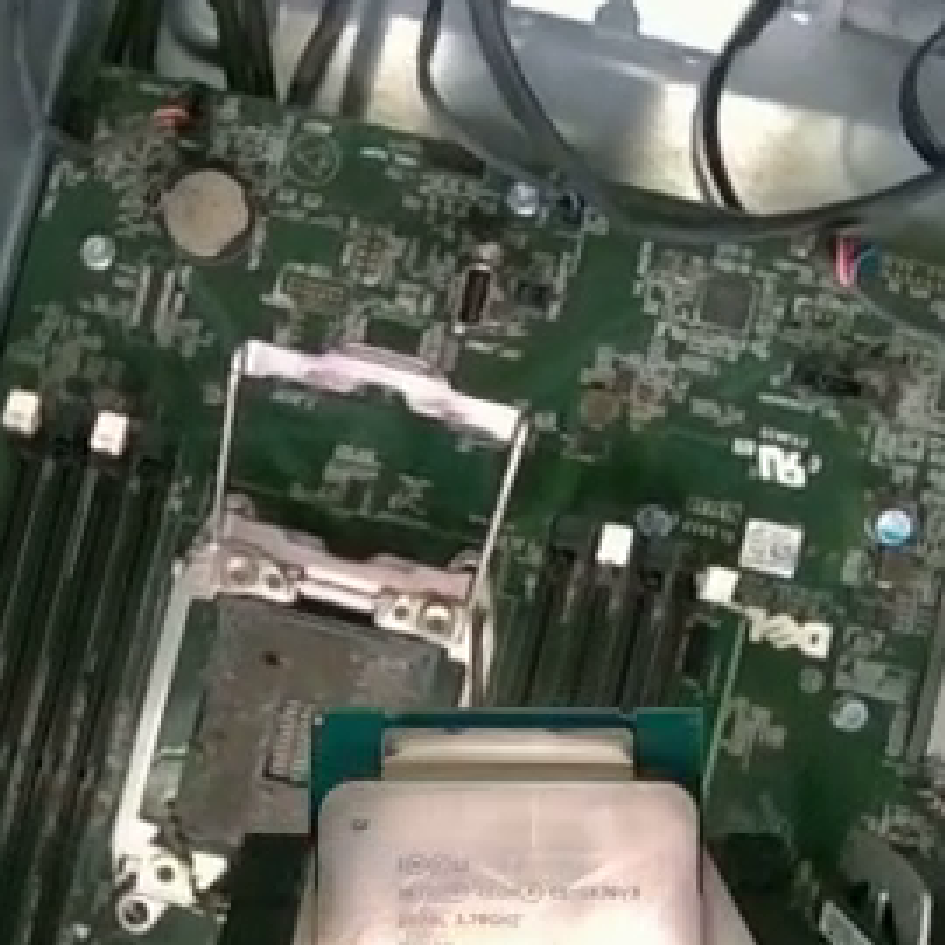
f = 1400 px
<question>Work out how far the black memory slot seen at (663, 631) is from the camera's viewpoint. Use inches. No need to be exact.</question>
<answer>Roughly 12in.</answer>
